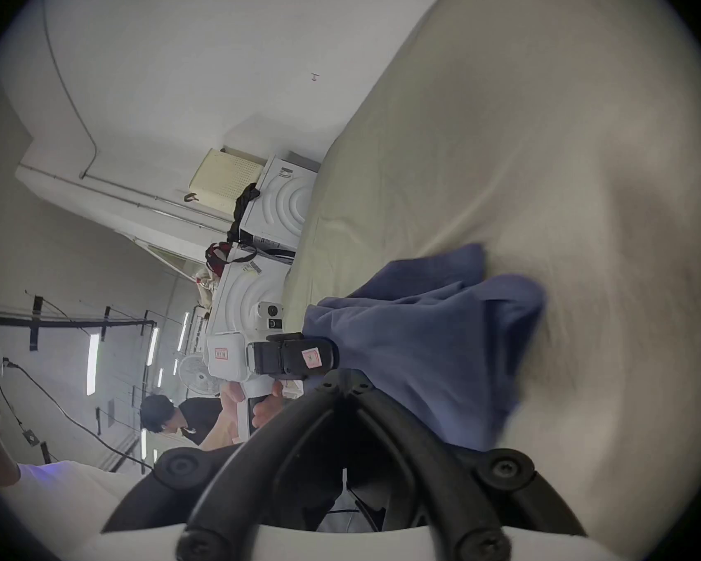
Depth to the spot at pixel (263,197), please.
1237 millimeters.
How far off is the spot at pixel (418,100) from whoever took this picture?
298 millimeters.
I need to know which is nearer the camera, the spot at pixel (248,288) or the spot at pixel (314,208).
The spot at pixel (314,208).
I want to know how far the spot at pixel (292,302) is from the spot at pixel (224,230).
1551 millimeters.
